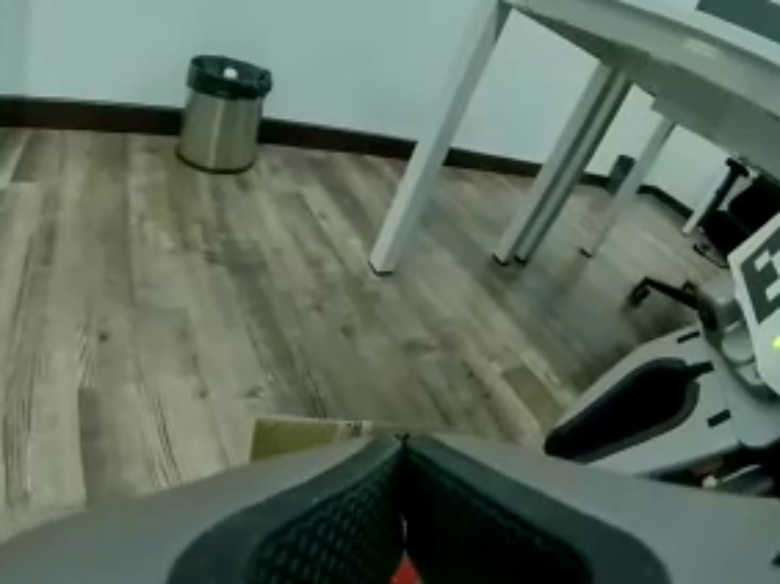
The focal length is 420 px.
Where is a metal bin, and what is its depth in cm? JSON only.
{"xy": [225, 114], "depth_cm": 109.6}
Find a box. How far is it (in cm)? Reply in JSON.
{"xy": [305, 430], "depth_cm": 47.9}
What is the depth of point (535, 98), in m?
2.015
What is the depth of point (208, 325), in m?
0.726
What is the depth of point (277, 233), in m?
1.047
